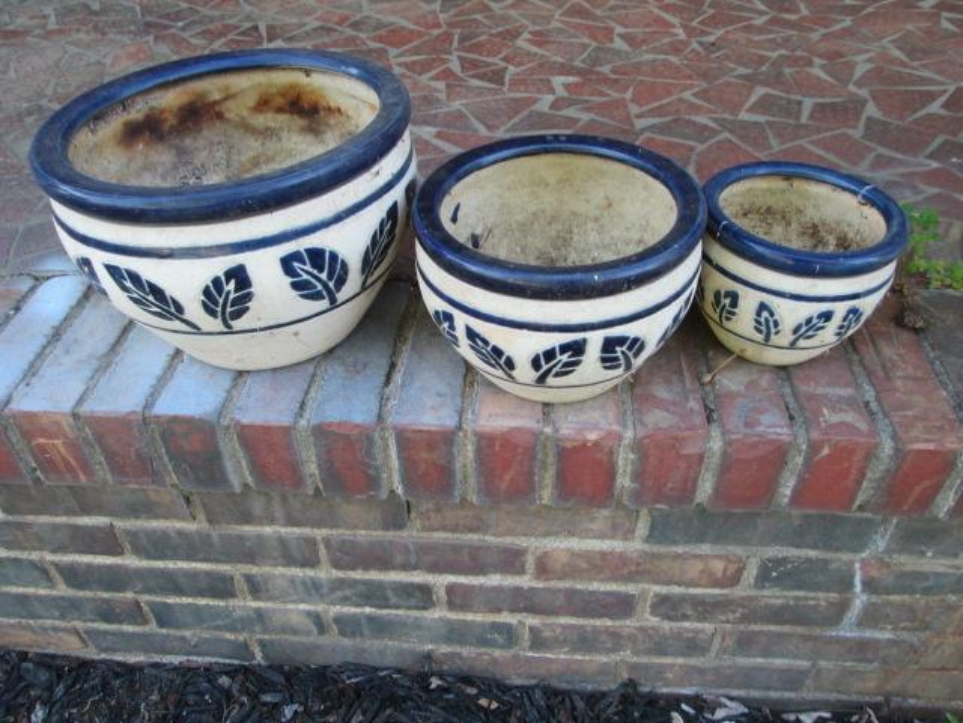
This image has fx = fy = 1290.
Real size comparison: the blue glazed rim at (217, 193) versus the red brick at (527, 521). Which is bigger?
Answer:
the blue glazed rim
distance from camera to the blue glazed rim at (217, 193)?
Answer:
103.0 cm
